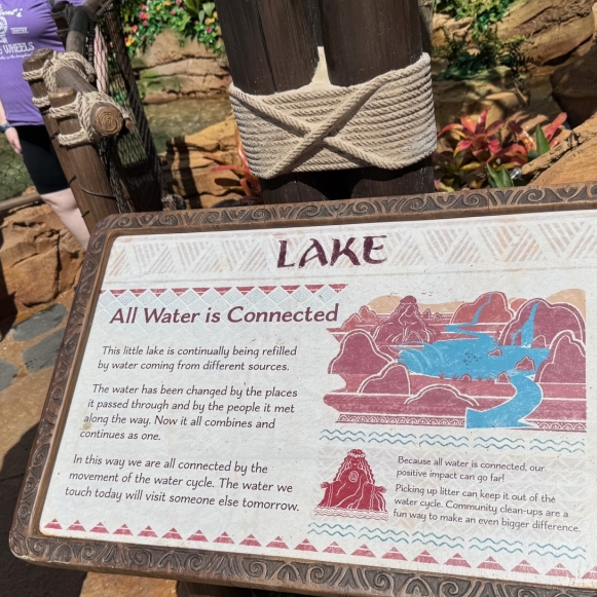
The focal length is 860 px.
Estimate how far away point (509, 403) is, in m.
1.108
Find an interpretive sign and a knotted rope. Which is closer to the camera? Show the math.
Interpretive sign: at (364, 405), depth ≈ 116.4 cm
Knotted rope: at (339, 122), depth ≈ 135.2 cm
Depths: 116.4 < 135.2
Closer: interpretive sign
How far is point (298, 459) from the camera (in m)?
1.168
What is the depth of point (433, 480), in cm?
110.8
